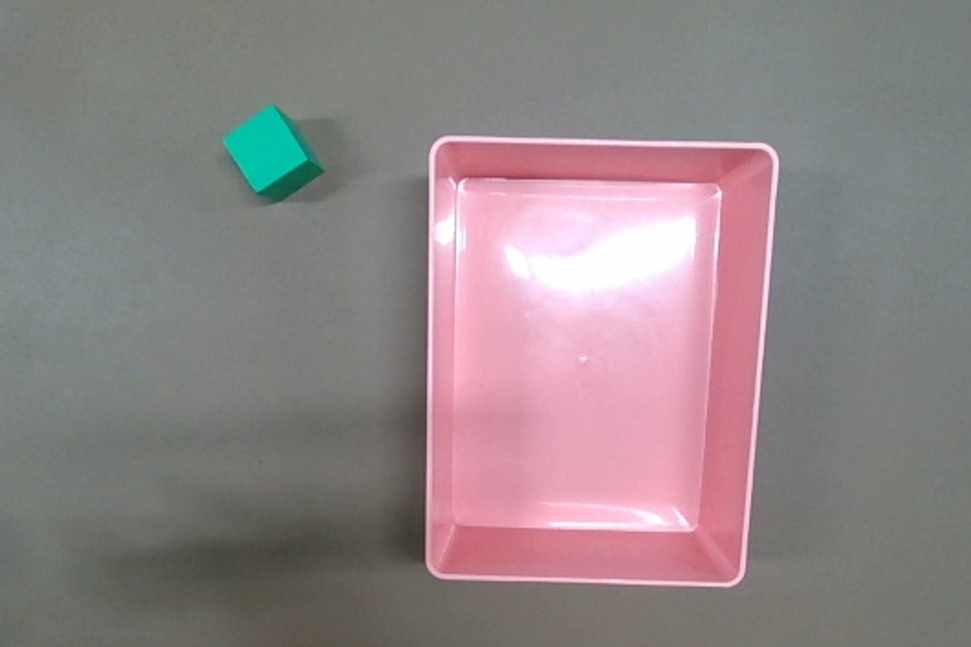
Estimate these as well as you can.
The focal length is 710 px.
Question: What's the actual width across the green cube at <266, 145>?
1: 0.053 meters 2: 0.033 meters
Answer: 1: 0.053 meters

